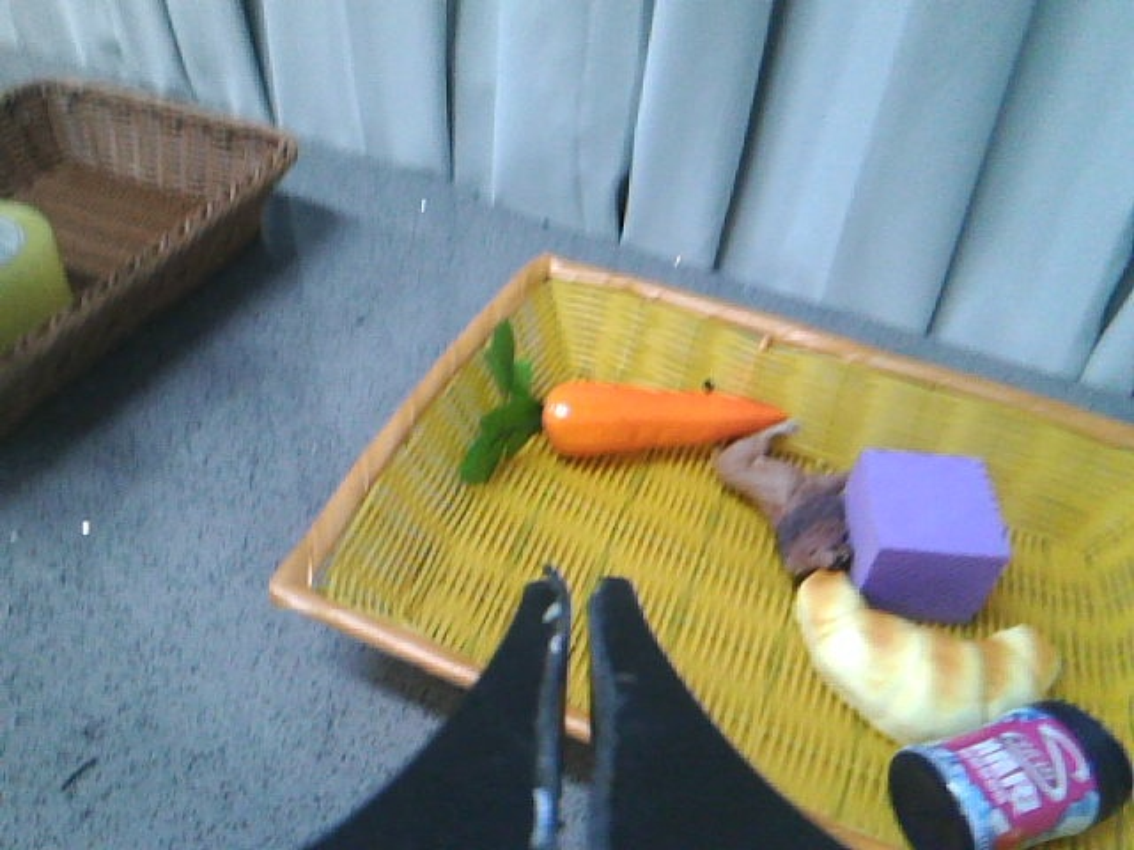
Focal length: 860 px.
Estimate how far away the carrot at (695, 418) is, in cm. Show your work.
True size ≈ 13.9 cm
Edge pixels: (543, 418), (785, 418)
Size in pixels = 785 - 543 = 242 px
Distance = focal length * true size / size in pixels = 860 * 13.9 / 242 = 49.4 cm
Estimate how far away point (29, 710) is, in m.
0.368
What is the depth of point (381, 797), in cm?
6.8
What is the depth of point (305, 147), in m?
0.750
